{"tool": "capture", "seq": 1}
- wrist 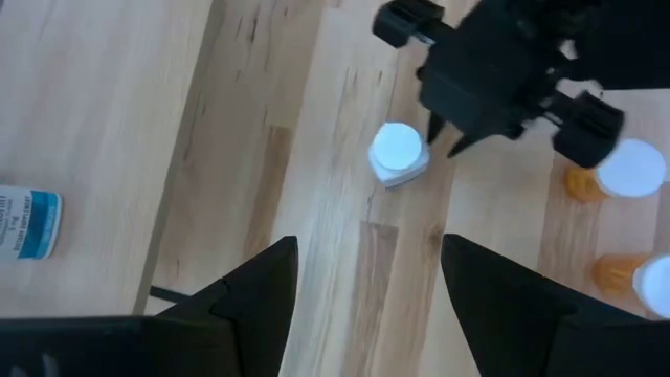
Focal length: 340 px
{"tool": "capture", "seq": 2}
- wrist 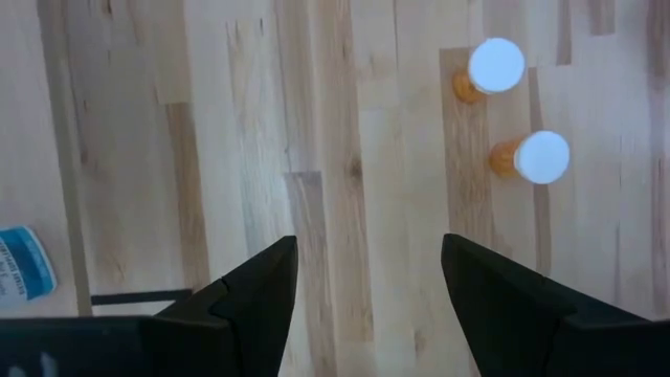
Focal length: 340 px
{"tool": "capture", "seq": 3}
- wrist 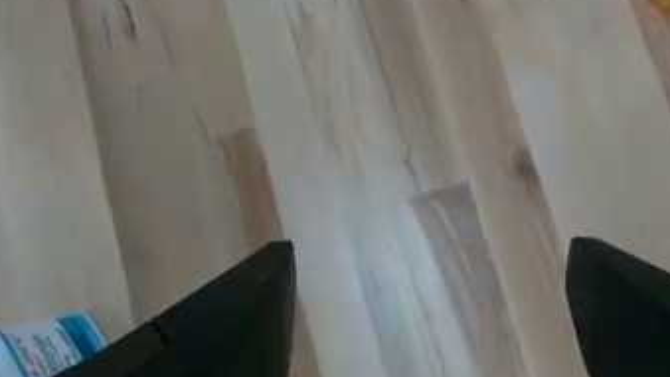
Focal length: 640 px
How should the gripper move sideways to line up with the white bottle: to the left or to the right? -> left
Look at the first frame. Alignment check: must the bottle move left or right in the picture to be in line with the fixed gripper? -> right
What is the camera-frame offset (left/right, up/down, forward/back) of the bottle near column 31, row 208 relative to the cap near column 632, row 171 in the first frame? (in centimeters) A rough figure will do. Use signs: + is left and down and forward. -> 42, 3, -3
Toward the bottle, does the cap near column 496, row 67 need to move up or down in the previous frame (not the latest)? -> down
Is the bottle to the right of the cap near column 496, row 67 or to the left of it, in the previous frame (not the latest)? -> left
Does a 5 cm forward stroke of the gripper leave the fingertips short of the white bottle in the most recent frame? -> Yes.
